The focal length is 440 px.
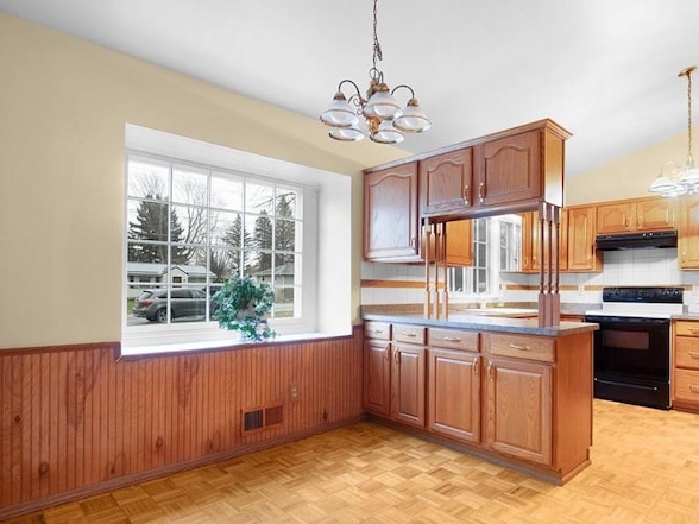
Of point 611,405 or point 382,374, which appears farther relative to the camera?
point 611,405

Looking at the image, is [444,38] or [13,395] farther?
[444,38]

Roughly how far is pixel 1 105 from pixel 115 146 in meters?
0.51

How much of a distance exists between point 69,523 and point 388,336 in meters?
2.23

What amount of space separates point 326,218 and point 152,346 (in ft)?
5.75

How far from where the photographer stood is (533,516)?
7.10 feet

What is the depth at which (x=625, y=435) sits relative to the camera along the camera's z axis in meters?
3.37

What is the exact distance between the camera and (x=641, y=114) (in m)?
4.32

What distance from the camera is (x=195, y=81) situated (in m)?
2.80

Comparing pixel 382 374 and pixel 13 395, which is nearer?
pixel 13 395

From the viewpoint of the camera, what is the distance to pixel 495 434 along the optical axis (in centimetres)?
274

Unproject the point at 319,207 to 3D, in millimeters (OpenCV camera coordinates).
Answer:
(-270, -488, 3937)

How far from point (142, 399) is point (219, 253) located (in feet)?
3.76

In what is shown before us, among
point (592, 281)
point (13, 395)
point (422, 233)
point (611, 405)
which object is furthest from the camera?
point (592, 281)

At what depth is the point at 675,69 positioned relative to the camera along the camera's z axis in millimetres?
3650

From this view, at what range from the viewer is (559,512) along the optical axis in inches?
86.6

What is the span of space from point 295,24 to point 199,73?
2.30ft

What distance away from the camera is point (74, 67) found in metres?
2.34

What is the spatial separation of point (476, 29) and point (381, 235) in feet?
5.28

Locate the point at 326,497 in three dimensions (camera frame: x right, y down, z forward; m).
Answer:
(-0.12, 1.26, 2.36)

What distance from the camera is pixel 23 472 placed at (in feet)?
7.08

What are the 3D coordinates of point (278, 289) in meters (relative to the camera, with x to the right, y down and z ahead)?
(-0.58, 0.23, 3.66)

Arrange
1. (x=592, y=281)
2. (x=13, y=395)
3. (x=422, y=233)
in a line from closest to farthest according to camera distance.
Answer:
1. (x=13, y=395)
2. (x=422, y=233)
3. (x=592, y=281)
